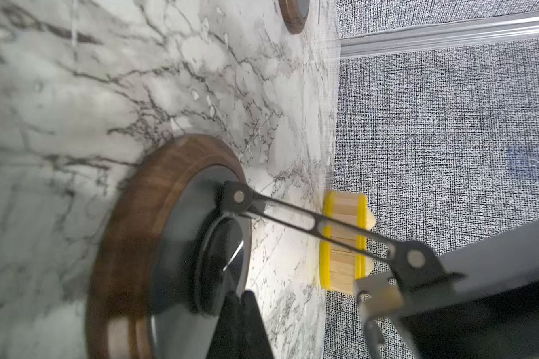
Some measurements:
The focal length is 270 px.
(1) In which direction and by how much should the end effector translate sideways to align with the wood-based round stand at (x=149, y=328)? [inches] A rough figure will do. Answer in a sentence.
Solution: Measured sideways from the fingers, the position of the wood-based round stand at (x=149, y=328) is 1in left.
